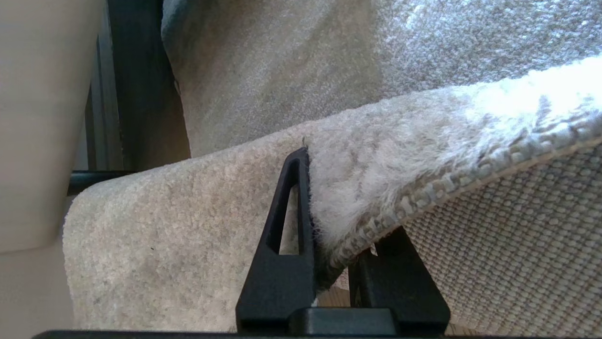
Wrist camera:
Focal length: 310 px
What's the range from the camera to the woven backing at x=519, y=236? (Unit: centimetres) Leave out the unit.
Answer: 13.6
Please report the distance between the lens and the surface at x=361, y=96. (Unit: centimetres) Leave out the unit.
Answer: 22.0
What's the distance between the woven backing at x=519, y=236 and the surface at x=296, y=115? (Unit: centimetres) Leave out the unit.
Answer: 18.9
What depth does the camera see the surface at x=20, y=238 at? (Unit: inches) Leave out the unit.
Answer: 21.4
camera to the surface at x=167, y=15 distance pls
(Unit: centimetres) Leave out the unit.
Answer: 53.6
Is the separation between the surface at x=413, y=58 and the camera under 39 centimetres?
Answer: yes
